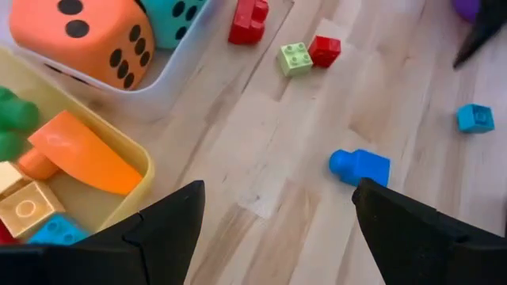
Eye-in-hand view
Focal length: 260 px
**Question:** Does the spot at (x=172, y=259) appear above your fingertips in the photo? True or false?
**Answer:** False.

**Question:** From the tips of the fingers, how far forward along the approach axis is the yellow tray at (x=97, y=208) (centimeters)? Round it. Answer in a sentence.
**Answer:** Depth-wise, along the approach, the yellow tray lies in front of the fingers by 11 cm.

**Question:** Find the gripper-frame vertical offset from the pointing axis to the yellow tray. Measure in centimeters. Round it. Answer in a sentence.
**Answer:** Seen from the wrist camera, the yellow tray sits off the gripper axis vertically, at 8 cm down.

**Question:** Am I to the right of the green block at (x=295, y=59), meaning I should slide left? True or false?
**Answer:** False

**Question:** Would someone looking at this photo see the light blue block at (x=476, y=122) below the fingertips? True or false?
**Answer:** False.

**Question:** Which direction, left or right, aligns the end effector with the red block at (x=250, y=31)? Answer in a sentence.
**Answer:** The red block at (x=250, y=31) lies to the gripper's left.

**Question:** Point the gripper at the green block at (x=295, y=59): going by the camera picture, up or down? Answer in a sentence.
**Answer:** For the jaws to point directly at the green block at (x=295, y=59), the camera frame direction is up.

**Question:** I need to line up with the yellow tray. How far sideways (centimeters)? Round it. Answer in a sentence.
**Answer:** The side offset from the fingertips to the yellow tray works out to 16 cm left.

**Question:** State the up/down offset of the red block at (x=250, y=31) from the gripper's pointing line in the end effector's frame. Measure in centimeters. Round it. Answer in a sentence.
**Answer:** On the wrist cam picture, the red block at (x=250, y=31) is away from where the fingers aim, vertically, by 8 cm up.

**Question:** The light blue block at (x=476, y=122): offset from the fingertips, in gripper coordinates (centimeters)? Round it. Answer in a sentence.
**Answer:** Using the gripper's own axes, the move from the fingertips to the light blue block at (x=476, y=122) is 27 cm right, 3 cm down and 22 cm forward.

